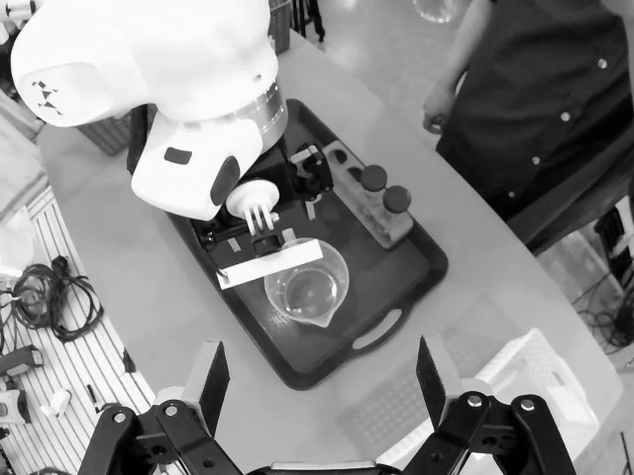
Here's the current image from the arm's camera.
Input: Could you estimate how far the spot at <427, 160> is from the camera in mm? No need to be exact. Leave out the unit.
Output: 572
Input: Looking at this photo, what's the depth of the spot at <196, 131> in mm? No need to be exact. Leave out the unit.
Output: 205
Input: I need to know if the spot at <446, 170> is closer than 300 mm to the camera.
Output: no
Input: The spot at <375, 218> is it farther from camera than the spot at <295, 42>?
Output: no
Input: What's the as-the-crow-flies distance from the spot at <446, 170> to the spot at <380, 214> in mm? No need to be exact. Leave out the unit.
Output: 178
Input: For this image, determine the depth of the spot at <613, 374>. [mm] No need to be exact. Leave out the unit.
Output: 447
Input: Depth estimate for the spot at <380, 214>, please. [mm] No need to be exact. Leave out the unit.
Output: 478
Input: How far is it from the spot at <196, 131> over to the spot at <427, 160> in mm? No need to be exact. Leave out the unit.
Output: 454
